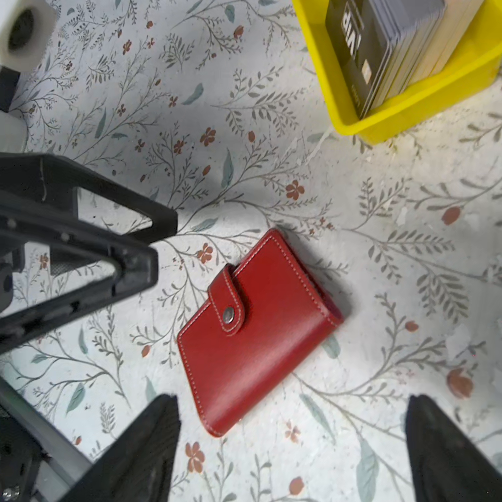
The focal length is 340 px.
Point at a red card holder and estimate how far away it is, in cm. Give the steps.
Position in the image: (268, 314)
Edges: (189, 382), (308, 273)
Apparent size = √((308 - 189)² + (382 - 273)²) = 161 px
Actual size ≈ 10.5 cm
Distance from the camera = focal length · actual size / apparent size = 340 · 10.5 / 161 = 22.2 cm
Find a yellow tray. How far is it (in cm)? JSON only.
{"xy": [496, 29], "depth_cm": 16.3}
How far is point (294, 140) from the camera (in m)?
0.246
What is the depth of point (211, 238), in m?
0.265
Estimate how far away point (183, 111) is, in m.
0.315
